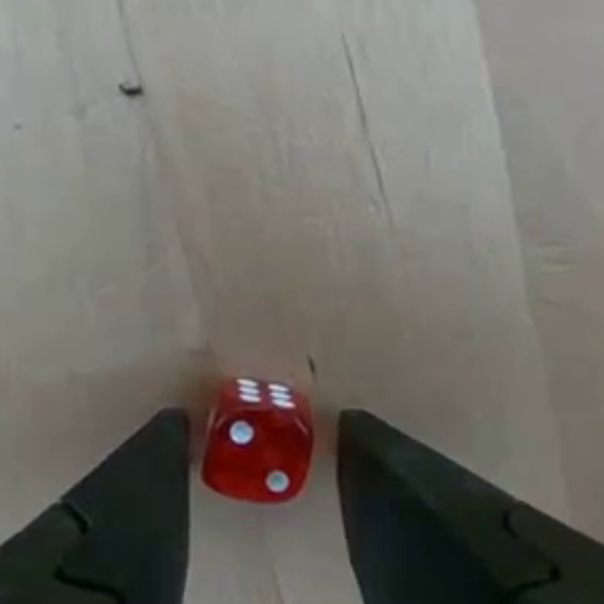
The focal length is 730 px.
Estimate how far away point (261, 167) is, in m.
0.092
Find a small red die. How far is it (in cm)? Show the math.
Position in the image: (259, 425)
Edge pixels: (251, 498), (267, 383)
Size in pixels = √((267 - 251)² + (498 - 383)²) = 116 px
Real size ≈ 1.5 cm
Distance = focal length · real size / size in pixels = 730 · 1.5 / 116 = 9.4 cm
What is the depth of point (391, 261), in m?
0.094
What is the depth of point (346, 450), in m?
0.099
